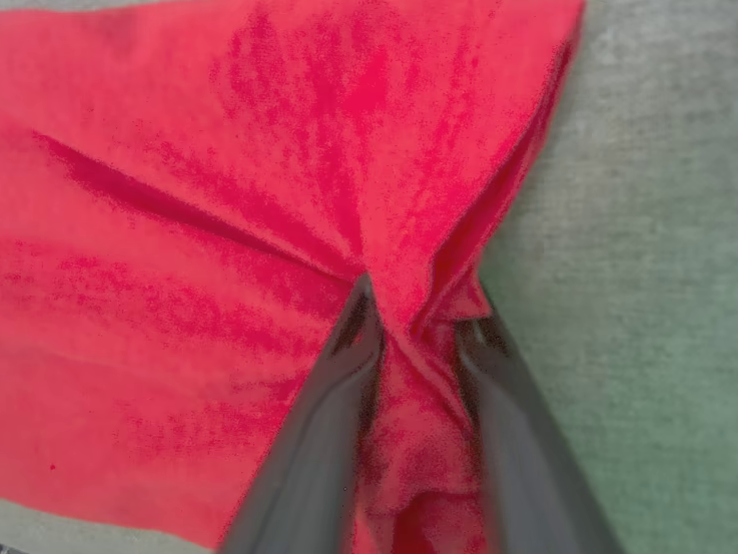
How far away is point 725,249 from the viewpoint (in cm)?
7.4

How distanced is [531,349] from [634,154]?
0.129ft

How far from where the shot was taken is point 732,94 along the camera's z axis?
6.9 centimetres

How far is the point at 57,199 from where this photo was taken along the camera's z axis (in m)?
0.123

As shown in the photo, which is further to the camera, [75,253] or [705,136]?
[75,253]

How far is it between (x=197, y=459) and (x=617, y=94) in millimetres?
123

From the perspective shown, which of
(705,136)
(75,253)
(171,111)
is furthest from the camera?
(75,253)

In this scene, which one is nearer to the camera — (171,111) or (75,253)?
(171,111)

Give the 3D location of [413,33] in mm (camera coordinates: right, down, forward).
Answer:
(8, -42, 81)

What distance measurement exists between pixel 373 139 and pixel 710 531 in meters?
0.097

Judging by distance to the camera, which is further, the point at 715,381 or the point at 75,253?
the point at 75,253

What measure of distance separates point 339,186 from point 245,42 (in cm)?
3.2

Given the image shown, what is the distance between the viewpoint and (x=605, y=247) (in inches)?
3.21

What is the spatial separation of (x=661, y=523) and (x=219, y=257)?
0.341 feet

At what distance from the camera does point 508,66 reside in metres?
0.076

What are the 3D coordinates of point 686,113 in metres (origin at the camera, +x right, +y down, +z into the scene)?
(0.051, -0.026, 0.072)

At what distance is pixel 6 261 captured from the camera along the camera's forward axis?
0.447ft

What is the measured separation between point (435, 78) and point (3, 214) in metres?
0.116

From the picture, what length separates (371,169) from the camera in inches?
3.56

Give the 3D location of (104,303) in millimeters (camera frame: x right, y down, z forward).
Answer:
(-65, 6, 126)

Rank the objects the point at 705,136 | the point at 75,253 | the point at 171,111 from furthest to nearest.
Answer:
the point at 75,253, the point at 171,111, the point at 705,136

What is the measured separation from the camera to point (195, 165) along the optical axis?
0.105 metres

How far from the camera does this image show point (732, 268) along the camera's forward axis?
74mm
